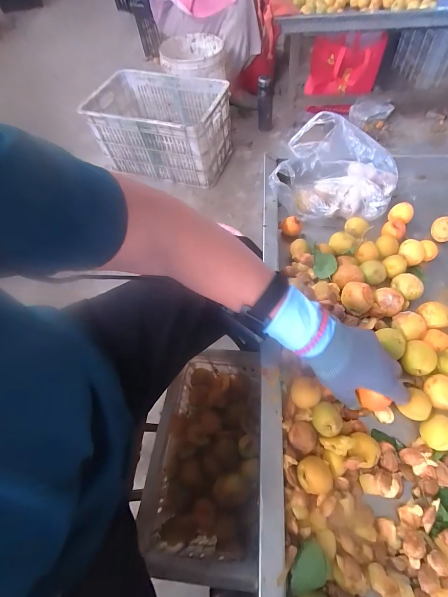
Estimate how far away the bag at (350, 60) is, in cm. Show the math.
Endpoints: (309, 61), (381, 61)
Real size ≈ 34.9 cm
Size in pixels = 381 - 309 = 72 px
Focal length ≈ 290 px
Depth = focal length · real size / size in pixels = 290 · 34.9 / 72 = 140.6 cm
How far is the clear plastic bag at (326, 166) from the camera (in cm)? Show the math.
Endpoints: (271, 173), (398, 172)
Real size ≈ 25.4 cm
Size in pixels = √((398 - 271)² + (173 - 172)²) = 127 px
Depth = focal length · real size / size in pixels = 290 · 25.4 / 127 = 58.0 cm
